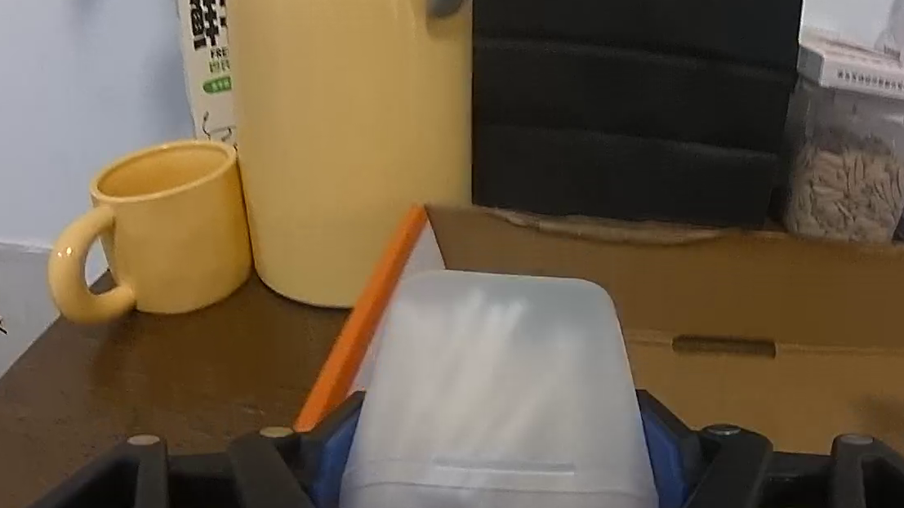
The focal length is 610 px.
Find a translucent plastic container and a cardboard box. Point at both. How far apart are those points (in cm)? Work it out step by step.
Translucent plastic container: pixel (498, 449), depth ≈ 10.7 cm
Cardboard box: pixel (789, 339), depth ≈ 31.0 cm
Difference across the image ≈ 16.0 cm
Depth difference = 31.0 − 10.7 = 20.3 cm
Total distance = √(difference across the image² + depth difference²) = √(16.0² + 20.3²) = 25.8 cm
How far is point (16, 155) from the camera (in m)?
0.620
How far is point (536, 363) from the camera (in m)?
0.126
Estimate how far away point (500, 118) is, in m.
0.434
